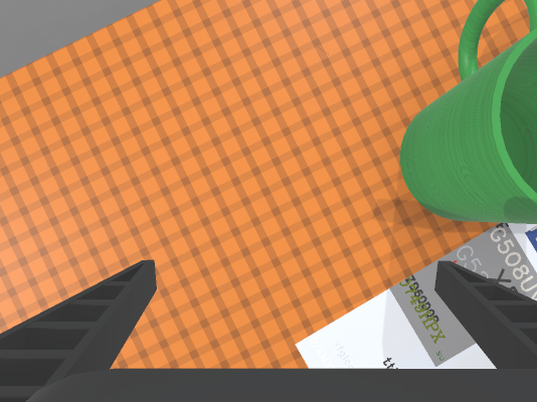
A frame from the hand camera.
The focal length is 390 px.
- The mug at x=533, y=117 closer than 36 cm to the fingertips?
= yep
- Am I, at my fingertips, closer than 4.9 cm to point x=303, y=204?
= nope
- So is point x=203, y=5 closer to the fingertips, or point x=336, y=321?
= point x=336, y=321
